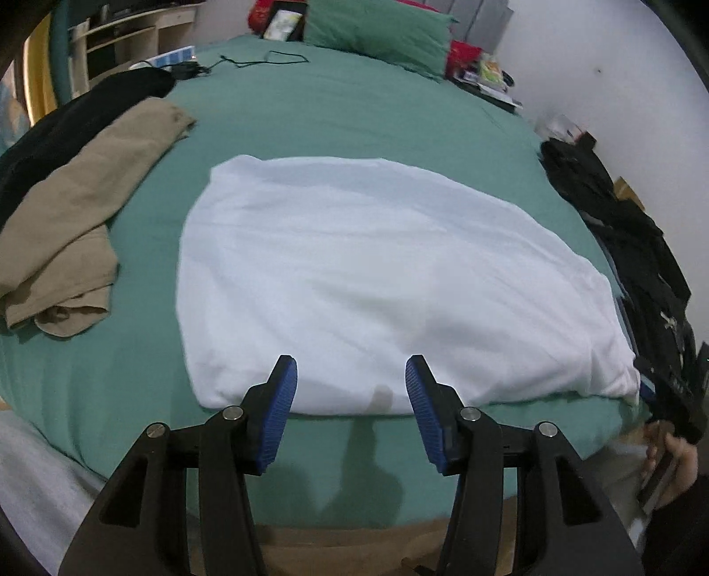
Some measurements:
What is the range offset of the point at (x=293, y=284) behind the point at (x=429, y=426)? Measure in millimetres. It's 95 millimetres deeper.
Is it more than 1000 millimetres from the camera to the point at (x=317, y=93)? no
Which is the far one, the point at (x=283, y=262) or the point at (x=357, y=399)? I'd go with the point at (x=283, y=262).
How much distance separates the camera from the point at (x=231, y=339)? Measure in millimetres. I'd say 144 millimetres.
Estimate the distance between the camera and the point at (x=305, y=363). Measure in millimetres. The camera is 146 millimetres from the point at (x=305, y=363).
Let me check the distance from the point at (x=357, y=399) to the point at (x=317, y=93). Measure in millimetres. Best guess: 505 millimetres.
